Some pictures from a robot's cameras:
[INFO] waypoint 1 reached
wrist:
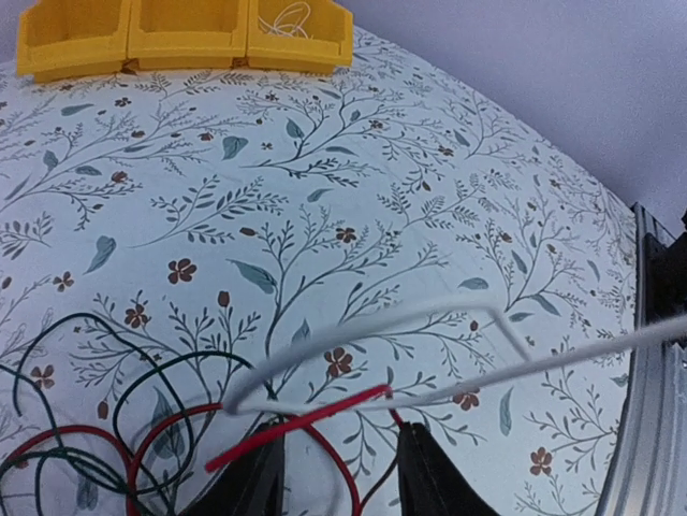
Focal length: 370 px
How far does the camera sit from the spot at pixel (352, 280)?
Depth: 8.4 inches.
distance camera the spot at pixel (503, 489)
Roughly 5.8 inches from the viewpoint.
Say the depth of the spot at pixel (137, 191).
About 8.3 inches.
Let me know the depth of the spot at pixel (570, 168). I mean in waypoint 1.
Its depth is about 17.8 inches.
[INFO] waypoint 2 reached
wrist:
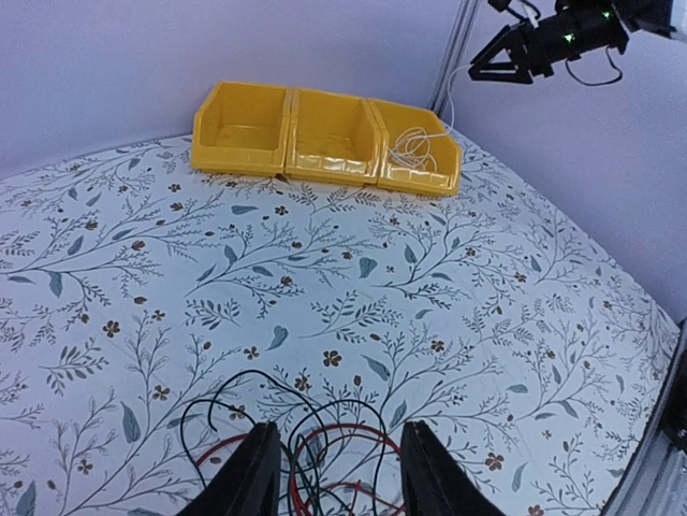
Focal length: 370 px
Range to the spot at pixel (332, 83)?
Its depth is about 25.6 inches.
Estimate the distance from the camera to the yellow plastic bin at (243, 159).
Close to 17.1 inches.
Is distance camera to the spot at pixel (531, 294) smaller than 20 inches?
yes
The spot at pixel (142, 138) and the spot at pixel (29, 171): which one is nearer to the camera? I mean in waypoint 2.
That would be the spot at pixel (29, 171).
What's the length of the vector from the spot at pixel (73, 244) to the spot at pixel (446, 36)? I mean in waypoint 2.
About 31.9 inches apart.
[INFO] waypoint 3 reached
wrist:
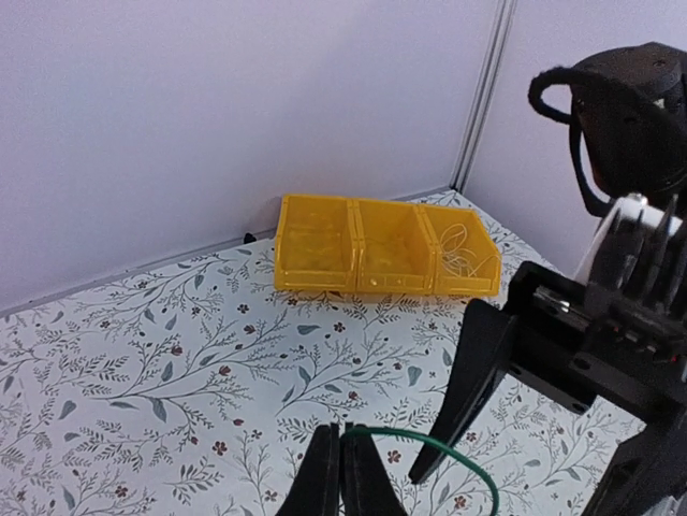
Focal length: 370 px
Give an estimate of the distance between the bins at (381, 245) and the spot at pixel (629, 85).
I'd say 22.1 inches.
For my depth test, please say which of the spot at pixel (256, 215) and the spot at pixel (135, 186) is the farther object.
It would be the spot at pixel (256, 215).
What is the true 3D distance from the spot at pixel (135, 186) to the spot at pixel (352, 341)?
Roughly 15.6 inches.
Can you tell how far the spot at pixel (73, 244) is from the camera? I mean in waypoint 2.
Maybe 12.9 inches.
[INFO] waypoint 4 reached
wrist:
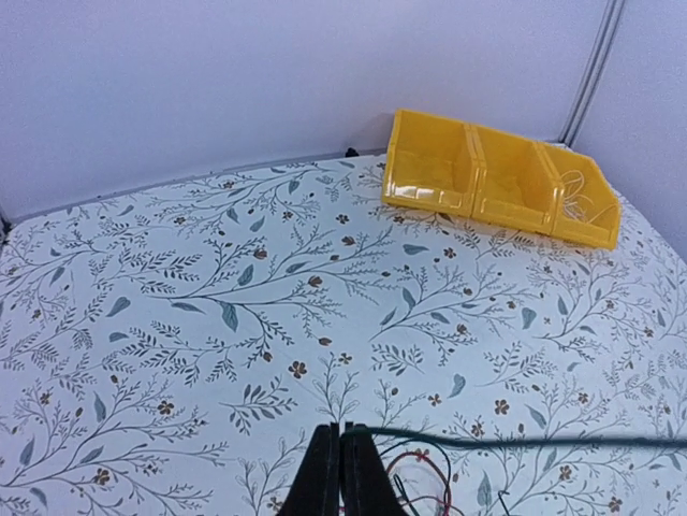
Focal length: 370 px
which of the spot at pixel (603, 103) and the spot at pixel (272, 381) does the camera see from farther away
The spot at pixel (603, 103) lies farther out.
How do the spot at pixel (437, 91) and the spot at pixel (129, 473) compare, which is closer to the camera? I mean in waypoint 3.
Going with the spot at pixel (129, 473).
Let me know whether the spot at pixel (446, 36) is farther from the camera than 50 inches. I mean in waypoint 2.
no
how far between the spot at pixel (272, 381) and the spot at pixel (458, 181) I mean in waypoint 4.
Close to 14.6 inches.
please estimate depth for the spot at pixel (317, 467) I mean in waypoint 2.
It's 9.2 inches away.
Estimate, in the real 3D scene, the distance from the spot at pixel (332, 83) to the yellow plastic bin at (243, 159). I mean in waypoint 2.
Straight line: 12.6 inches.
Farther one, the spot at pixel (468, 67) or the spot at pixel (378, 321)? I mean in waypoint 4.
The spot at pixel (468, 67), I'd say.
